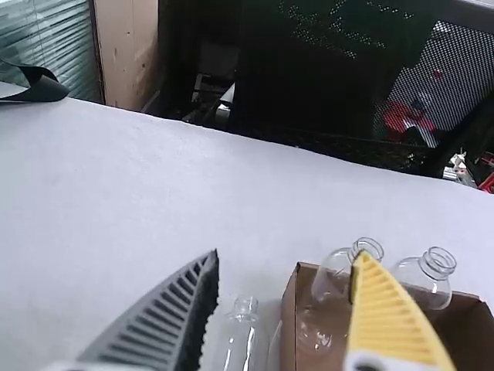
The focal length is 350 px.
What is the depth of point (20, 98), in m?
0.438
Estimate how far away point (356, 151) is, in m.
0.690
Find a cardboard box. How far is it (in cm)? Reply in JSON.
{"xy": [464, 326], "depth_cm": 28.2}
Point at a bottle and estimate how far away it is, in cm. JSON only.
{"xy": [242, 347], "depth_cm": 25.5}
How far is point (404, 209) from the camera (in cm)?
40.9
